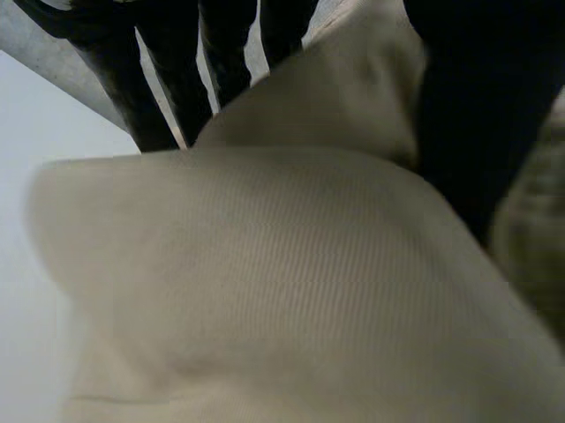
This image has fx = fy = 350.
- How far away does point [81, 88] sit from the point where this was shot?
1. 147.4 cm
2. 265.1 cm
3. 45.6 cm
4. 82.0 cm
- 3
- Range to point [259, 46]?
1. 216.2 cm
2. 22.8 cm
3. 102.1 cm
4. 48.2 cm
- 4
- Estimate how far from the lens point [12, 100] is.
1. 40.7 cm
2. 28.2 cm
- 1
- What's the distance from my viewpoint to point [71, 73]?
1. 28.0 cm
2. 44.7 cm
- 2
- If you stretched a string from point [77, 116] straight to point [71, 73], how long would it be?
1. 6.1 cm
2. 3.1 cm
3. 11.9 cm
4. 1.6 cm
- 1
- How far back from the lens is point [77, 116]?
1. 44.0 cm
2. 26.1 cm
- 1
